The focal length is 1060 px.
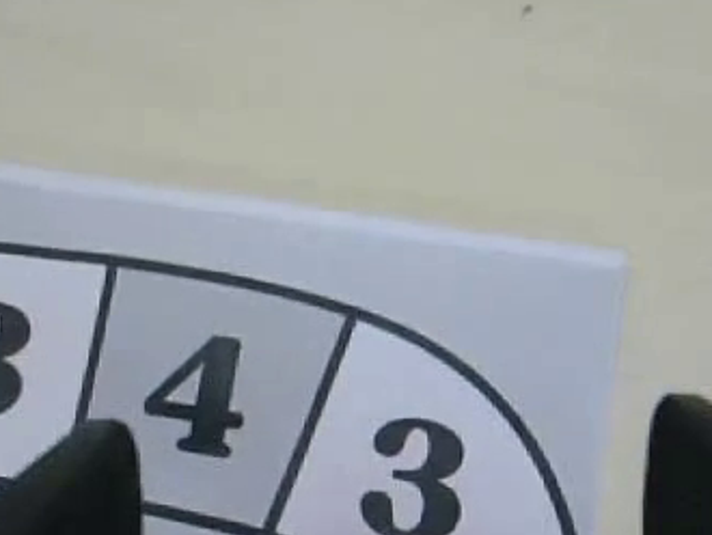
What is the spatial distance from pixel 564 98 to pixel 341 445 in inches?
3.43

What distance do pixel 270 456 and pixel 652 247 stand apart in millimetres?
87

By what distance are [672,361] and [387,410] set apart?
5.6cm

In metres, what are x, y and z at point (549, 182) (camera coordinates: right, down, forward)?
(0.040, -0.018, 0.220)

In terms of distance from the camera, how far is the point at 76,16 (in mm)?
239

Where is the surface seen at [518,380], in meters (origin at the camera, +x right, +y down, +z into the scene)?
(0.032, 0.022, 0.208)

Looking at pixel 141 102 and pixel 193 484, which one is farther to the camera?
pixel 141 102

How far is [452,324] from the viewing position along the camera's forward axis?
212mm

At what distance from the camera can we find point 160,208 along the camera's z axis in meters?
0.223

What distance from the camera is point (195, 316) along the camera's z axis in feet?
0.708

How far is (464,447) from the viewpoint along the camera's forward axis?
205mm

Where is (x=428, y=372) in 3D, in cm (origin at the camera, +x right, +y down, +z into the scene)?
(1.4, 2.1, 21.0)

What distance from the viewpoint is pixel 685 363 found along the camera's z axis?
208 millimetres

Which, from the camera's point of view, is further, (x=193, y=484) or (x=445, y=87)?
(x=445, y=87)

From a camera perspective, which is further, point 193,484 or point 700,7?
point 700,7

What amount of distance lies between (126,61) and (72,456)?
5.81 inches

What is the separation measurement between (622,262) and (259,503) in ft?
0.282

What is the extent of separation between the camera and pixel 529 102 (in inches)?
8.91

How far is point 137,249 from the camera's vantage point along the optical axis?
221 mm

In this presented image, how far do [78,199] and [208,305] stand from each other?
0.122 ft

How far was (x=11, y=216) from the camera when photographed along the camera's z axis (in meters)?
0.225
